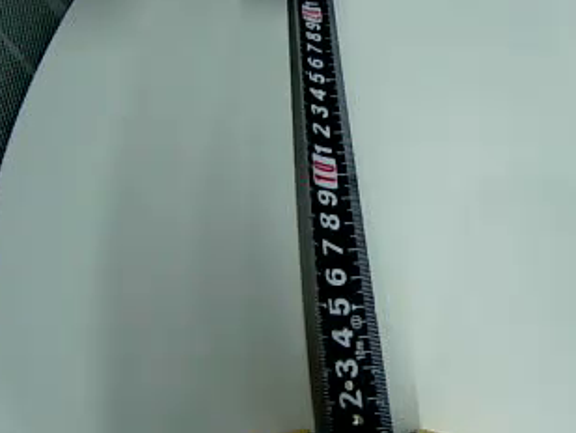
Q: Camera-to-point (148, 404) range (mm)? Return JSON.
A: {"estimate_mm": 136}
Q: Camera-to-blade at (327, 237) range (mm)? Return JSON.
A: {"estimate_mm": 141}
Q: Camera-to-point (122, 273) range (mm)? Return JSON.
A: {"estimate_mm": 160}
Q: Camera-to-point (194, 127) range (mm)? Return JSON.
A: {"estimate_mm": 181}
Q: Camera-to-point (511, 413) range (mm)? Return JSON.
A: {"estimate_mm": 109}
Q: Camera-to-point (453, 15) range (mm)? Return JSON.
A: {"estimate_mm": 184}
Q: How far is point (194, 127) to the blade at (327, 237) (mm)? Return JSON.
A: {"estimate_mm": 87}
